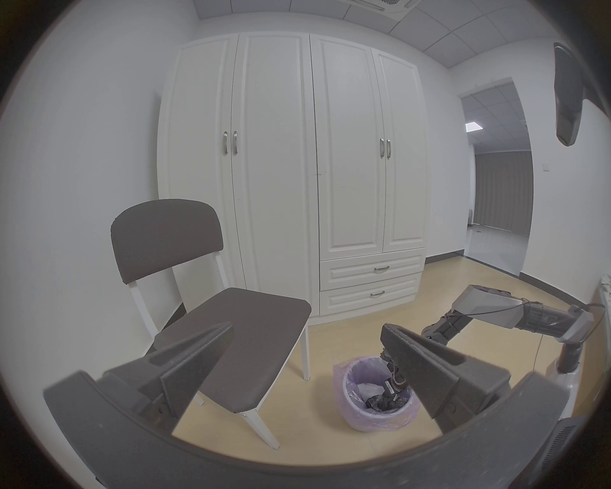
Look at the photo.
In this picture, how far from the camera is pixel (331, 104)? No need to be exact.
66 cm.
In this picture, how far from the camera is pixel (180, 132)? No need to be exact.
57 cm.
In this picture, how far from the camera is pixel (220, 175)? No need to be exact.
67 cm.
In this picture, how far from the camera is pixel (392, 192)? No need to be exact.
85 cm.
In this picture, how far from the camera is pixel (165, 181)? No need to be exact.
62 cm.
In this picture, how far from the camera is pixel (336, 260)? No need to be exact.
89 cm.
